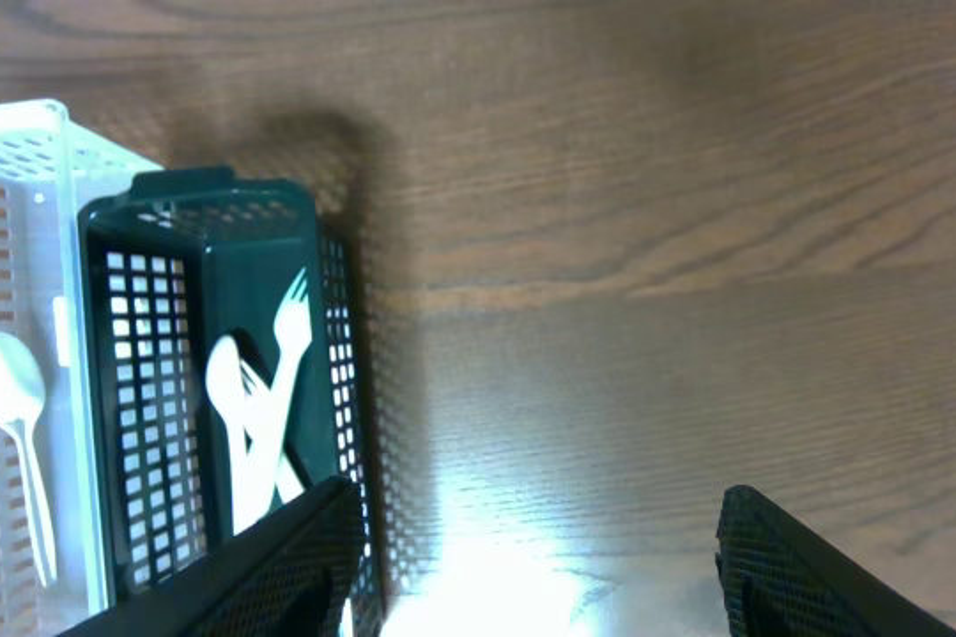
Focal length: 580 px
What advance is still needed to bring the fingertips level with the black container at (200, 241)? 10.8 inches
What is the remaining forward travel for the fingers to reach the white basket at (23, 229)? 11.4 inches
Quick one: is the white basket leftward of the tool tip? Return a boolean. True
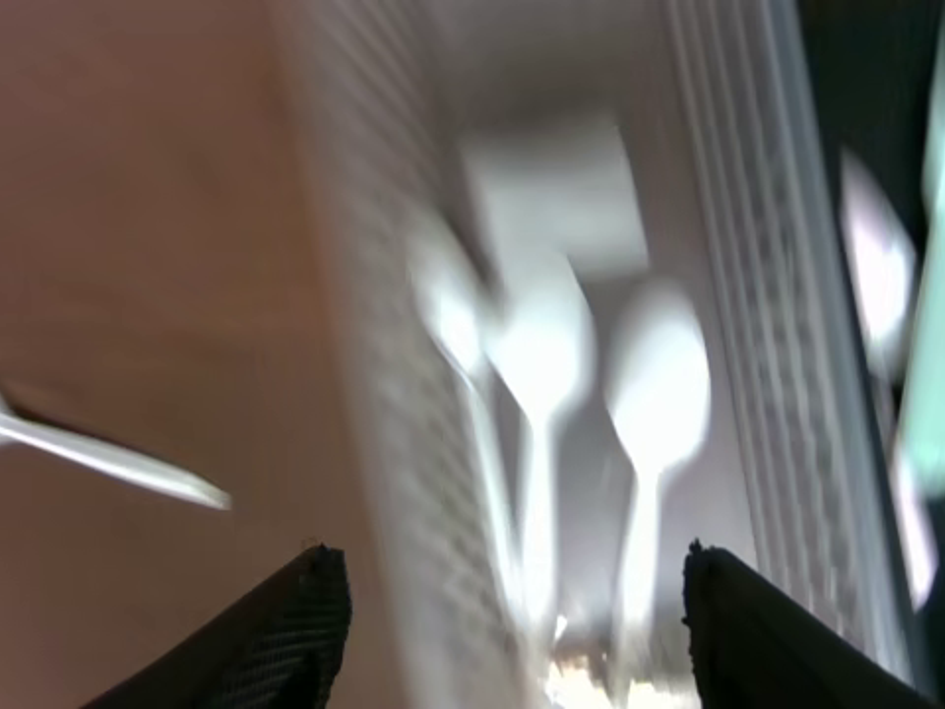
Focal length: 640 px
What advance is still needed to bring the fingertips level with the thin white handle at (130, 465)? 6.6 inches
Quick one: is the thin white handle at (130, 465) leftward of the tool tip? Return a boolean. True
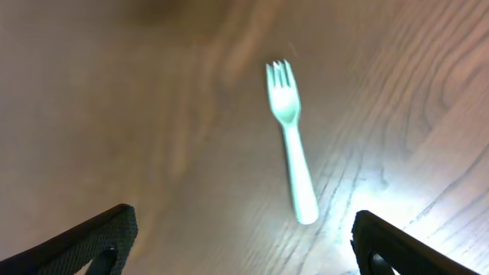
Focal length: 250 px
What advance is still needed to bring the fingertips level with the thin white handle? 5.2 inches
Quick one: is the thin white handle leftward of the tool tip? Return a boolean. False
